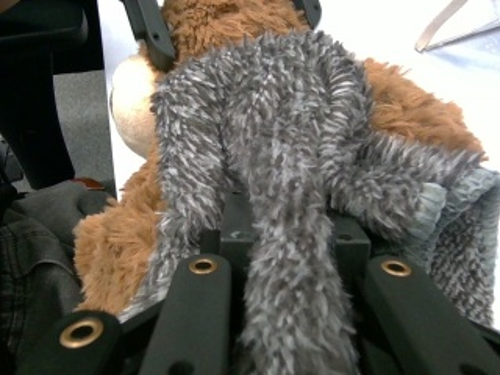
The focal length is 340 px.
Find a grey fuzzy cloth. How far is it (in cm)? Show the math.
Pixel: (263, 107)
Edge pixels: (161, 184), (496, 235)
Apparent size = √((496 − 161)² + (235 − 184)²) = 339 px
Real size ≈ 9.4 cm
Distance = focal length × real size ÷ apparent size = 340 × 9.4 ÷ 339 = 9.4 cm
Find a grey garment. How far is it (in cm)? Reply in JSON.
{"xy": [41, 292], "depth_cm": 25.7}
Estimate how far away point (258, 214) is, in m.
0.079
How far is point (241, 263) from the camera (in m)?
0.076
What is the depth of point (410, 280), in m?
0.065
